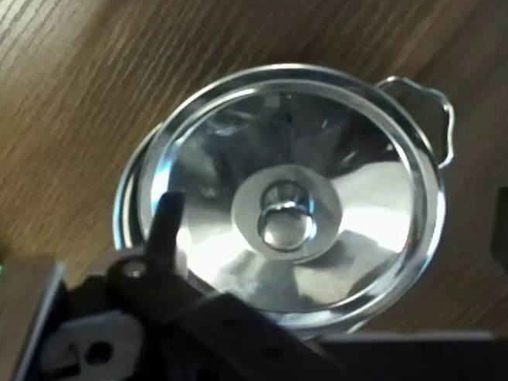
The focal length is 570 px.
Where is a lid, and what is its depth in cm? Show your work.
Pixel: (290, 149)
Endpoints: (164, 123), (429, 256)
Span in pixels = √((429 - 164)² + (256 - 123)²) = 297 px
True span ≈ 10.2 cm
Distance = focal length × true span / span in pixels = 570 × 10.2 / 297 = 19.6 cm
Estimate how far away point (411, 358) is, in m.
0.09
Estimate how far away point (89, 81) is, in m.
0.21
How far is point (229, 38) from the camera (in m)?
0.20
